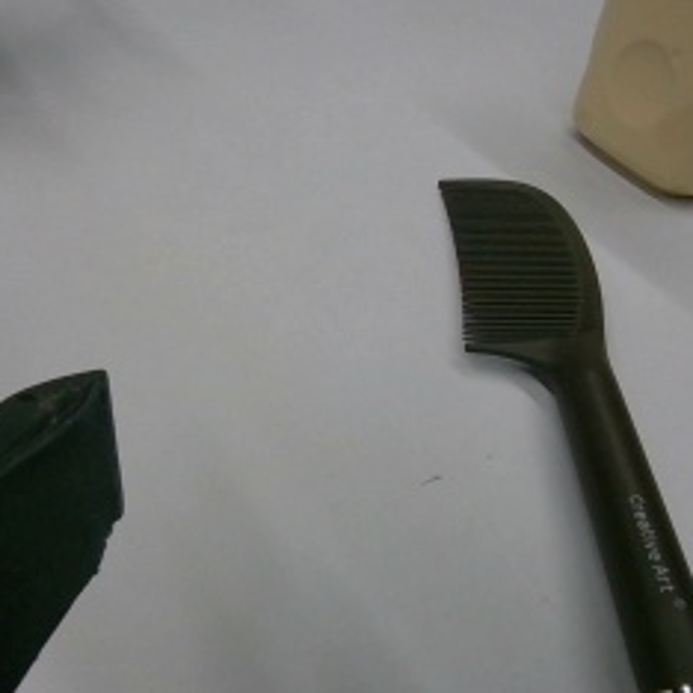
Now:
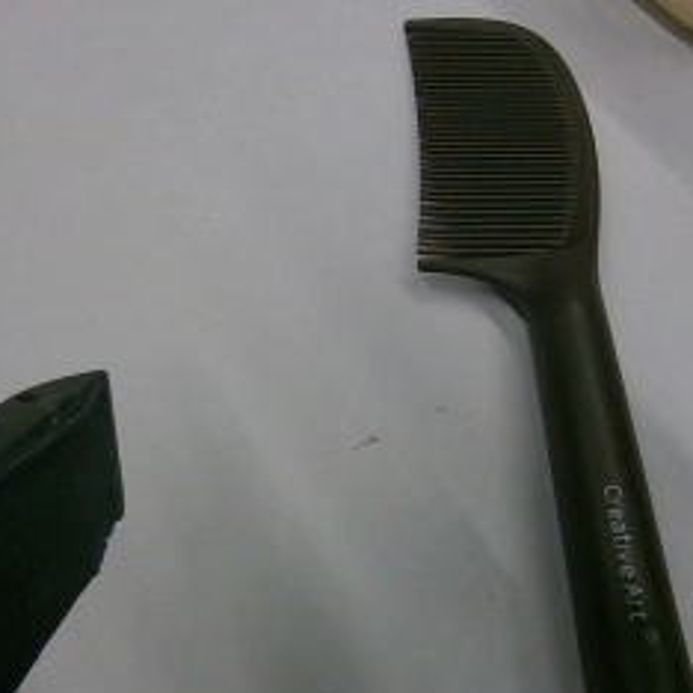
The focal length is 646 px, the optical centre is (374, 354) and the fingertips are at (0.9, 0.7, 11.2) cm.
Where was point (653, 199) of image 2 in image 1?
[644, 306]
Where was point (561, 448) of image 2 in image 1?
[591, 474]
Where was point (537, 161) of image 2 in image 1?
[550, 275]
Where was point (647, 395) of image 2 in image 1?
[655, 446]
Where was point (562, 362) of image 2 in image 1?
[585, 413]
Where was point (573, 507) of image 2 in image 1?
[603, 514]
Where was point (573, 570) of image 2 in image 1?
[609, 563]
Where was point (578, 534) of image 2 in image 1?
[611, 534]
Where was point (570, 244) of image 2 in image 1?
[582, 332]
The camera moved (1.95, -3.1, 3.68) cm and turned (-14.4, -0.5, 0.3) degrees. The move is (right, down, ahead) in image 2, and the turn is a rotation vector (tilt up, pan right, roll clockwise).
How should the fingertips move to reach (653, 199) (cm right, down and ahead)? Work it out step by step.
In image 1: (644, 306)
Lens distortion: small
With the camera's turn undone = (644, 306) rotated by (14.4, 0.5, -0.3) degrees = (664, 134)
Parallax in y = 134 - 199 = -65 px
Pixels from centre = 134 - 354 = -220 px
Depth = (focal length * move down - pixels from centre * move ahead) / parallax = (646 * (-3.1) - (-220) * 3.68) / (-65) = (-2002.6 - (-809.6)) / (-65) = -1193 / (-65) = 18.4 cm
Right of the camera = (x - centre x) * depth / focal length = (653 - 374) * 18.4 / 646 = 7.9 cm
Down from the camera = (y - centre y) * depth / focal length = (199 - 354) * 18.4 / 646 = -4.4 cm
From the fingertips = (right, down, depth) - fingertips = (7.9, -4.4, 18.4) - (0.9, 0.7, 11.2) = (7.0, -5.1, 7.2) cm
Is that point where the fingertips would close? no
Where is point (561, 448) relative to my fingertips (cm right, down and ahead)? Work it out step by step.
In image 1: (591, 474)
Lens distortion: small
With the camera's turn undone = (591, 474) rotated by (14.4, 0.5, -0.3) degrees = (594, 309)
Parallax in y = 309 - 448 = -139 px
Pixels from centre = 309 - 354 = -45 px
Depth = (focal length * move down - pixels from centre * move ahead) / parallax = (646 * (-3.1) - (-45) * 3.68) / (-139) = (-2002.6 - (-165.6)) / (-139) = -1837 / (-139) = 13.2 cm
Right of the camera = (x - centre x) * depth / focal length = (561 - 374) * 13.2 / 646 = 3.8 cm
Down from the camera = (y - centre y) * depth / focal length = (448 - 354) * 13.2 / 646 = 1.9 cm
From the fingertips = (right, down, depth) - fingertips = (3.8, 1.9, 13.2) - (0.9, 0.7, 11.2) = (2.9, 1.2, 2.0) cm
Is that point where the fingertips would close? maybe
